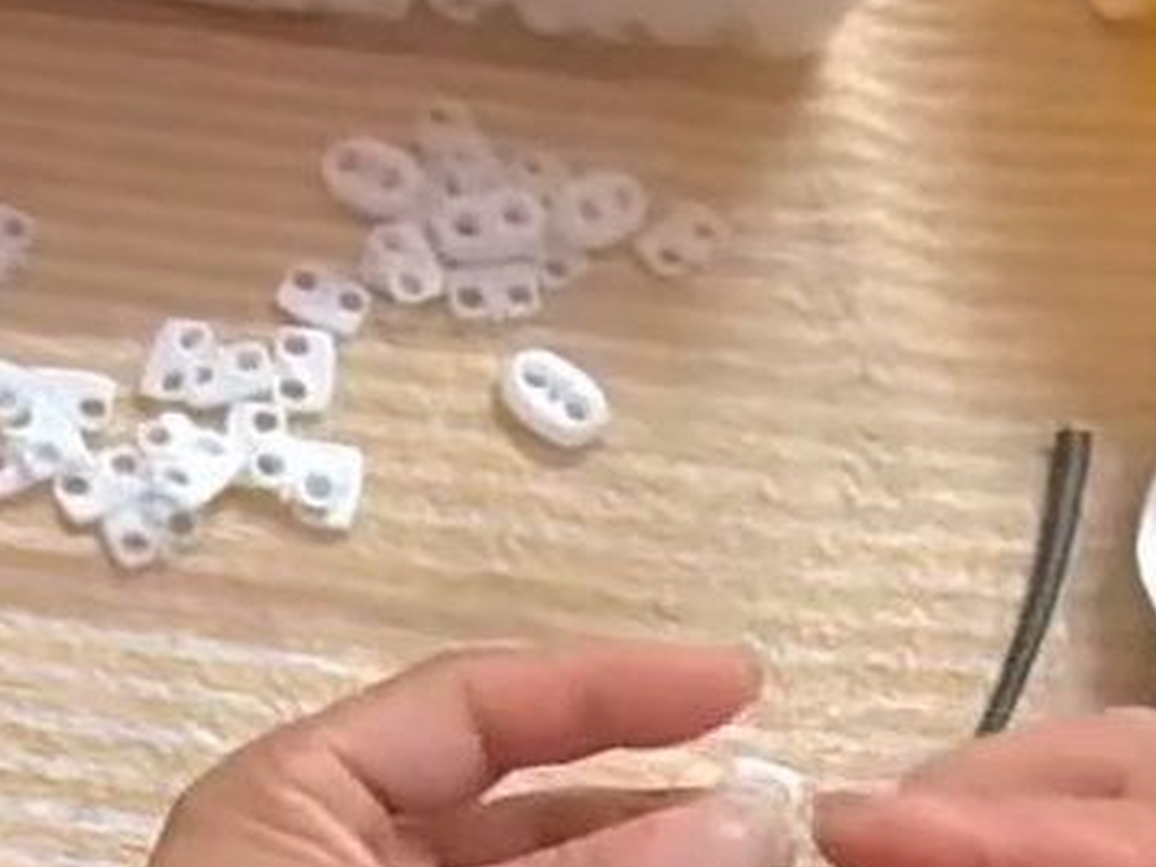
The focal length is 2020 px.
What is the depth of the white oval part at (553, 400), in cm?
40.1
